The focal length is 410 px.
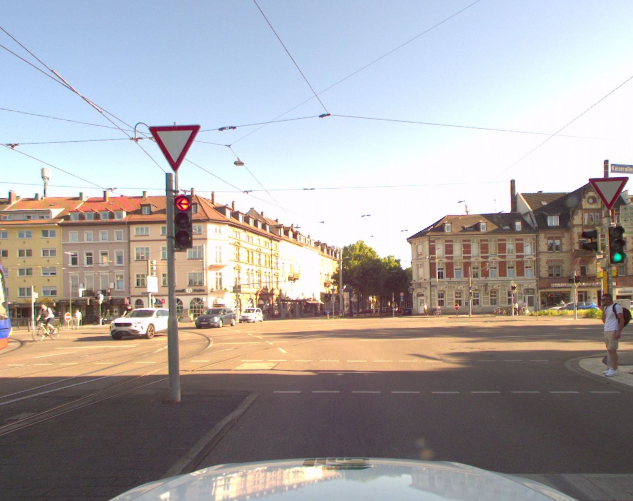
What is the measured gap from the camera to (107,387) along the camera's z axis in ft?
24.4

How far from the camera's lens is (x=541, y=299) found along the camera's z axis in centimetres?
5560

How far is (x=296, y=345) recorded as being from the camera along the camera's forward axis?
14517mm

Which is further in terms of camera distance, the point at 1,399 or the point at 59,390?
the point at 59,390

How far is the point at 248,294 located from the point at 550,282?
45027 mm

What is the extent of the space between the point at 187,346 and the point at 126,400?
9.43 meters

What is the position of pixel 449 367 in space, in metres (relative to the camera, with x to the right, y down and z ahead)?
(3.11, 2.71, 9.12)

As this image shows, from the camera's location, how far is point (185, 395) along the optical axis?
6.46 m

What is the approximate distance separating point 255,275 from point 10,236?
35257mm

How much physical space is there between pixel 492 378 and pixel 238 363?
604 cm

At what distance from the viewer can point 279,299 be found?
249 ft

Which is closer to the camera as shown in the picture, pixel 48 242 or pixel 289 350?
pixel 289 350

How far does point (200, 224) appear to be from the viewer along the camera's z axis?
59.8 metres

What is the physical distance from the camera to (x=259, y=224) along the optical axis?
74426 mm

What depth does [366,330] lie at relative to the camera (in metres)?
22.1

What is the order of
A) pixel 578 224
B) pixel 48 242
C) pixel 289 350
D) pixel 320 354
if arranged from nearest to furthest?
pixel 320 354 → pixel 289 350 → pixel 578 224 → pixel 48 242

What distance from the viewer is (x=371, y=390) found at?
6.90m

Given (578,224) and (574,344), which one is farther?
(578,224)

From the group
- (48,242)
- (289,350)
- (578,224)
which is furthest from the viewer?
(48,242)

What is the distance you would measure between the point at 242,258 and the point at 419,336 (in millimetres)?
49780

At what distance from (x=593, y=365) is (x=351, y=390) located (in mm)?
6263

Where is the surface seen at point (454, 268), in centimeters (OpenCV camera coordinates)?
(1966, 264, 5695)

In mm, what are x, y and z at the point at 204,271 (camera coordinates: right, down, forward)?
(-15754, 3047, 58187)
